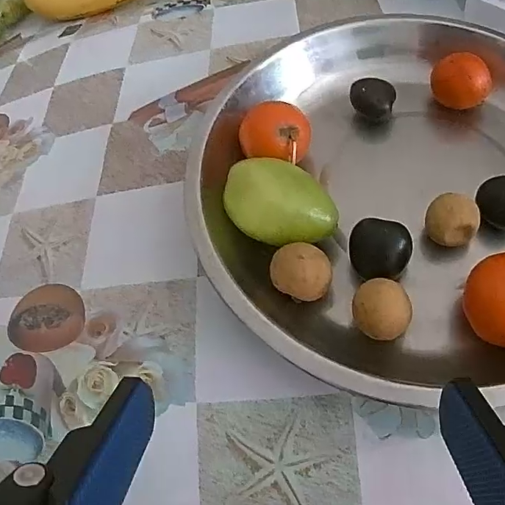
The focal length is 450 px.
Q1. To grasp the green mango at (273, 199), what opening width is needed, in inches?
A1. around 1.5 inches

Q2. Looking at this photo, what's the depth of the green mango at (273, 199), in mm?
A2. around 191 millimeters

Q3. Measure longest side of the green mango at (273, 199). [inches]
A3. around 2.0 inches

